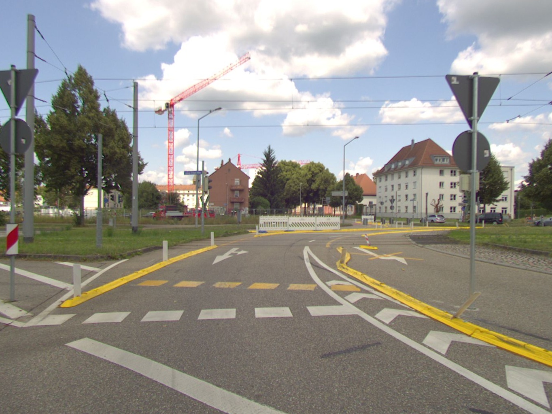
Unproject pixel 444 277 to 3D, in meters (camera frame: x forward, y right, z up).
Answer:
(7.93, 3.27, -1.33)

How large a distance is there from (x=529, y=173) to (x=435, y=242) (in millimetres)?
48617

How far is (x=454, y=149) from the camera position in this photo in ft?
18.7

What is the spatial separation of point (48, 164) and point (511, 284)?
124ft

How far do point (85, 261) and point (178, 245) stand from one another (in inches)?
248

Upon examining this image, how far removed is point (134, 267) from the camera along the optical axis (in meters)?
9.80

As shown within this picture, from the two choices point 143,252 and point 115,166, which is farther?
point 115,166

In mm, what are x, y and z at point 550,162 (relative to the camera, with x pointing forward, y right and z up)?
(53262, 35720, 5576)

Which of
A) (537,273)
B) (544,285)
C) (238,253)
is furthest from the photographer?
(238,253)

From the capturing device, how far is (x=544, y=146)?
55406 mm

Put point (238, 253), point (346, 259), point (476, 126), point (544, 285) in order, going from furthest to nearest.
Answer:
point (238, 253)
point (346, 259)
point (544, 285)
point (476, 126)

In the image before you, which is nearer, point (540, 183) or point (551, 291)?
point (551, 291)

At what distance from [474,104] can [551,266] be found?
5134mm

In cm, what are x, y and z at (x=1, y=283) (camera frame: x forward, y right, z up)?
(787, -545, -146)

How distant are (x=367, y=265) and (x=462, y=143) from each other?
4.67m

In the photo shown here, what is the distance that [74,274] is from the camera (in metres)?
8.83

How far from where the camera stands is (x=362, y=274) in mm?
8023

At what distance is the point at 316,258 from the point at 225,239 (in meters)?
10.2

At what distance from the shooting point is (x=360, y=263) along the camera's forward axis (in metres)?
10.3

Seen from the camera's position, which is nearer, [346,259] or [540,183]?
[346,259]

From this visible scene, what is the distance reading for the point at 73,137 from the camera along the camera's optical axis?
36.5 meters

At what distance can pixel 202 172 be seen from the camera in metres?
22.4

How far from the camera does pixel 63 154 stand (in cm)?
3687
